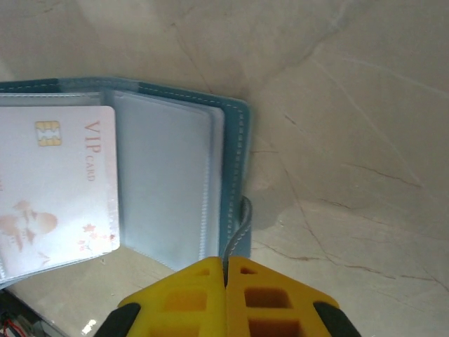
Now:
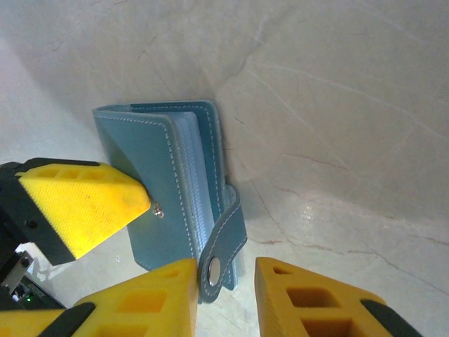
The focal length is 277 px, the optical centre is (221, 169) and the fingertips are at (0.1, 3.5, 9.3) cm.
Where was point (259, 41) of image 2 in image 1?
[338, 26]
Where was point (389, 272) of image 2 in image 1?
[448, 302]
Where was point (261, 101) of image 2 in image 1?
[324, 99]
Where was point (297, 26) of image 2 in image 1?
[394, 12]
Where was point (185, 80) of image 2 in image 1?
[225, 66]
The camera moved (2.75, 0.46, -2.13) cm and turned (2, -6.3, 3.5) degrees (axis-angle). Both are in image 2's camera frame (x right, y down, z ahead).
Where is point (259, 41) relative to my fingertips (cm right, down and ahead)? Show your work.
In image 1: (338, 26)
Lens distortion: small
Corrected for the turn = (338, 26) rotated by (-2, 6.3, -3.5) degrees = (364, 23)
Shift in x = 364 - 259 = 105 px
Pixels from centre = 364 - 221 = 143 px
Depth = (focal length * move right - pixels from centre * move ahead) / shift = (277 * 2.75 - 143 * (-2.13)) / 105 = (761.75 - (-304.59)) / 105 = 1066.34 / 105 = 10.2 cm
Right of the camera = (x - centre x) * depth / focal length = (259 - 221) * 10.2 / 277 = 1.4 cm
Down from the camera = (y - centre y) * depth / focal length = (41 - 169) * 10.2 / 277 = -4.7 cm
Offset = (right, down, depth) - fingertips = (1.4, -4.7, 10.2) - (0.1, 3.5, 9.3) = (1.3, -8.2, 0.9) cm
Would the fingertips close on that exact spot? no
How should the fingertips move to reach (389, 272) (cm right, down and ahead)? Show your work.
In image 1: (448, 302)
Lens distortion: small
Corrected for the turn = (448, 302) rotated by (-2, 6.3, -3.5) degrees = (519, 312)
Shift in x = 519 - 389 = 130 px
Pixels from centre = 519 - 221 = 298 px
Depth = (focal length * move right - pixels from centre * move ahead) / shift = (277 * 2.75 - 298 * (-2.13)) / 130 = (761.75 - (-634.74)) / 130 = 1396.49 / 130 = 10.7 cm
Right of the camera = (x - centre x) * depth / focal length = (389 - 221) * 10.7 / 277 = 6.5 cm
Down from the camera = (y - centre y) * depth / focal length = (272 - 169) * 10.7 / 277 = 4.0 cm
Offset = (right, down, depth) - fingertips = (6.5, 4.0, 10.7) - (0.1, 3.5, 9.3) = (6.4, 0.5, 1.4) cm
Would the fingertips close on that exact spot? no
